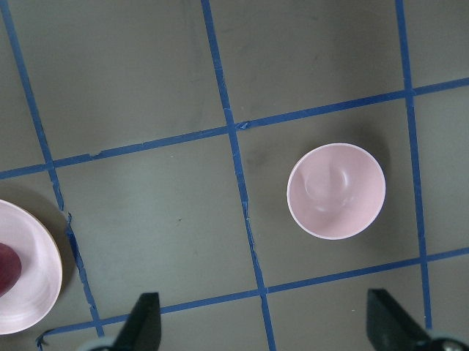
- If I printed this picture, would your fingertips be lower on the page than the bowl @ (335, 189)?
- Yes.
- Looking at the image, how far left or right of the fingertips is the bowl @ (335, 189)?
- Best guess: 12.0 cm to the right.
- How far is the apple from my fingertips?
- I estimate 42.0 cm.
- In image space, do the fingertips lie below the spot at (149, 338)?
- No.
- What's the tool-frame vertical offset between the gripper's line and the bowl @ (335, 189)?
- Move 0.9 cm up.
